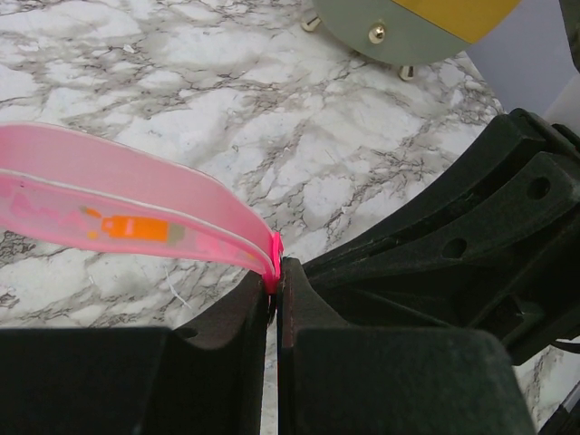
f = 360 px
<question>Work out how far the point at 517,52 is from the camera's viewpoint. A rough figure will do.</question>
<answer>554 millimeters</answer>
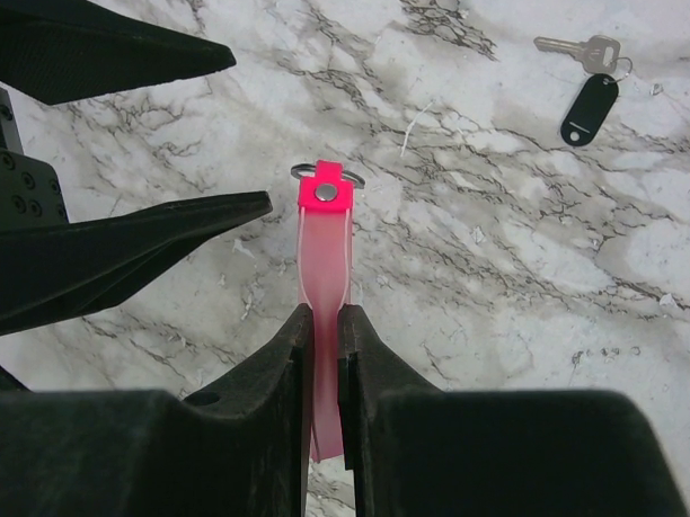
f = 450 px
<question>Work out how far the point at 668,355 is from the camera's viewpoint. A rough figure will do.</question>
<answer>272 millimeters</answer>
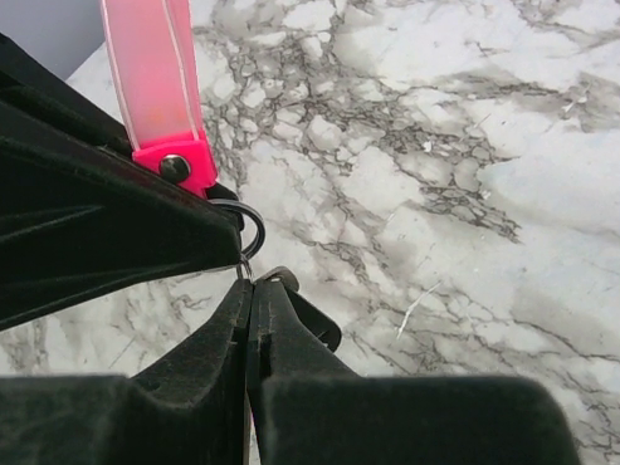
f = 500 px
<question>Work out how far the point at 502,388 is from the camera's viewpoint. A rough figure will do.</question>
<answer>36 millimeters</answer>
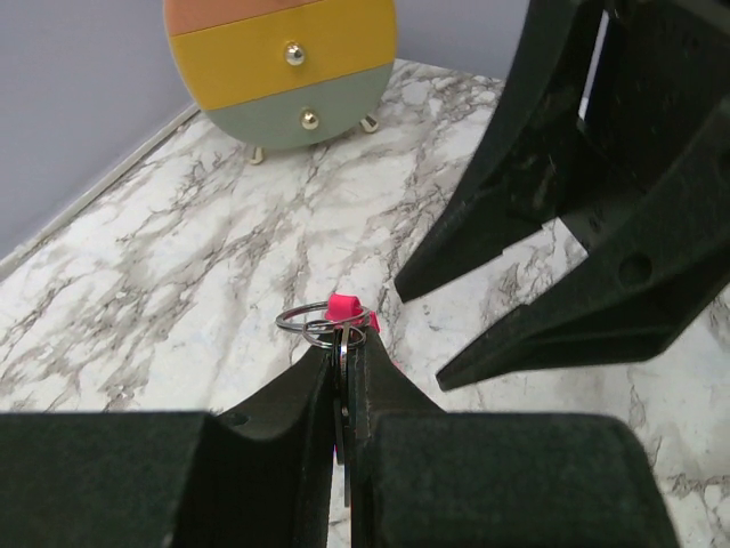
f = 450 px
<question>Work out how far the point at 37,234 is from the camera's viewpoint. A rough figure will do.</question>
<answer>539 millimeters</answer>
